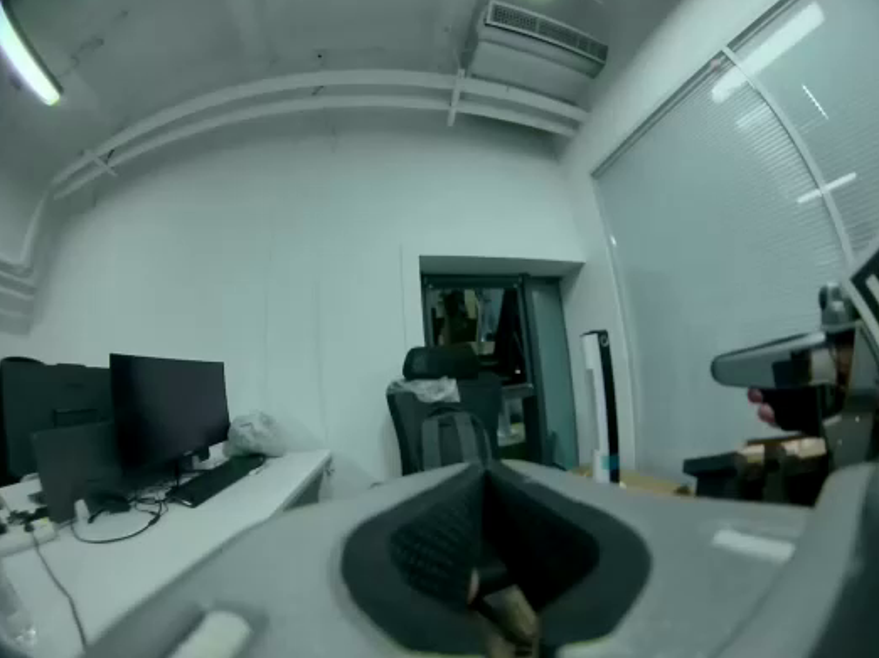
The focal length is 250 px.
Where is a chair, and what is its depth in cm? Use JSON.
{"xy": [433, 371], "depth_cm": 112.9}
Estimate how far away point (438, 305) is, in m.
1.72
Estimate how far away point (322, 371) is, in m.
1.19
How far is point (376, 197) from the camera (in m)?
1.35
